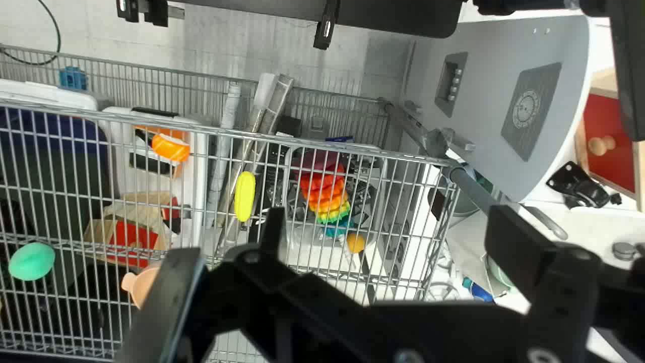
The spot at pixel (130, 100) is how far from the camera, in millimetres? The camera is 1248 mm from the spot at pixel (130, 100).
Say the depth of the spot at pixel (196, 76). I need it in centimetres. The spot at pixel (196, 76) sits about 121.5 cm away.
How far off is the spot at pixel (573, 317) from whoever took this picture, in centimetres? Close to 8.3 cm.
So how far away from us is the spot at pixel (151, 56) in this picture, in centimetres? 122.1 cm.
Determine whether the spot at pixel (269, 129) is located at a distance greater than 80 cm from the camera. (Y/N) Y
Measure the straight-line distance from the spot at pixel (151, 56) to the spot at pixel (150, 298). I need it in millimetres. Somewhere around 1316 mm.
